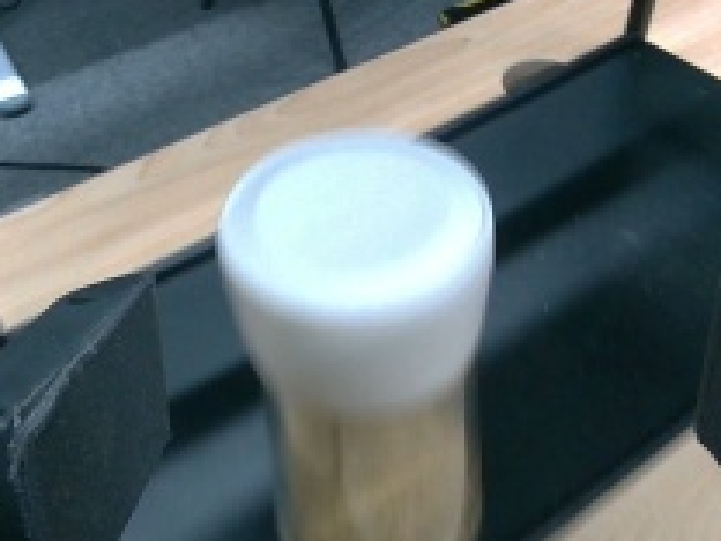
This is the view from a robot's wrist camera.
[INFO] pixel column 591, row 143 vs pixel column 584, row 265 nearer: pixel column 584, row 265
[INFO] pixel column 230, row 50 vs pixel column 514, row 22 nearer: pixel column 514, row 22
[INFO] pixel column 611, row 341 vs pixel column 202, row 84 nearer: pixel column 611, row 341
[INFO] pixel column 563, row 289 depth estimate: 334 millimeters
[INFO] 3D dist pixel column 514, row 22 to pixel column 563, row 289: 250 millimeters
